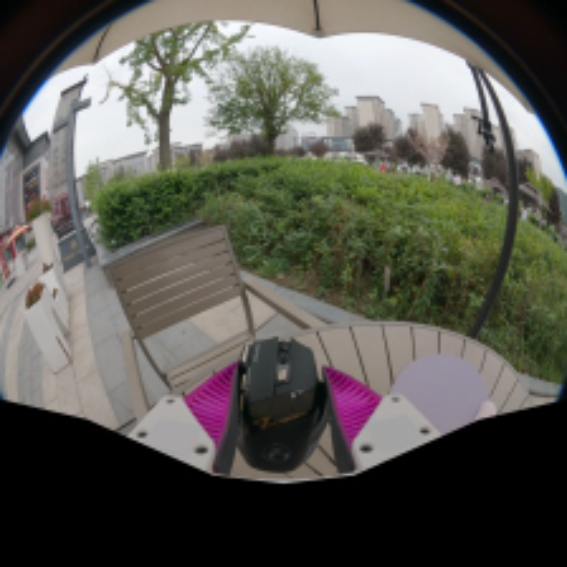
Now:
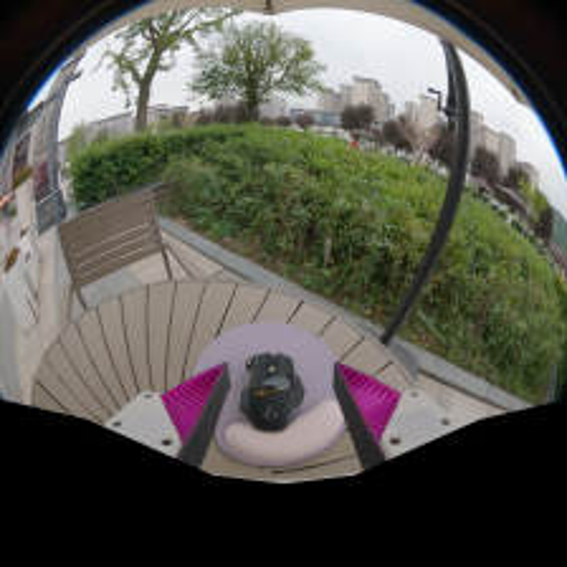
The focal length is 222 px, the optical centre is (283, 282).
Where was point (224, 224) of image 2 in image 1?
[275, 261]
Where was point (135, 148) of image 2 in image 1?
[166, 185]
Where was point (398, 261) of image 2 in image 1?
[455, 281]
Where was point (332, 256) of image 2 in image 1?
[394, 284]
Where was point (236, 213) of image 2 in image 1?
[286, 249]
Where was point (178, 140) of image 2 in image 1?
[209, 176]
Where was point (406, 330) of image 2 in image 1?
hidden
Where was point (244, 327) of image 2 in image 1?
[410, 366]
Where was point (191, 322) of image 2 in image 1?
[359, 372]
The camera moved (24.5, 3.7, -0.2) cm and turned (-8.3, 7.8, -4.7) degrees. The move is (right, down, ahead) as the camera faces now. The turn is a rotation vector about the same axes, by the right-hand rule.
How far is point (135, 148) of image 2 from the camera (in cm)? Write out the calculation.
Same point in image 1: (166, 185)
Lens distortion: too large to triangulate
Depth ≈ 209.0 cm
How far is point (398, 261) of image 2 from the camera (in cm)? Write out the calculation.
Same point in image 1: (455, 281)
Lens distortion: too large to triangulate
Depth ≈ 127.9 cm
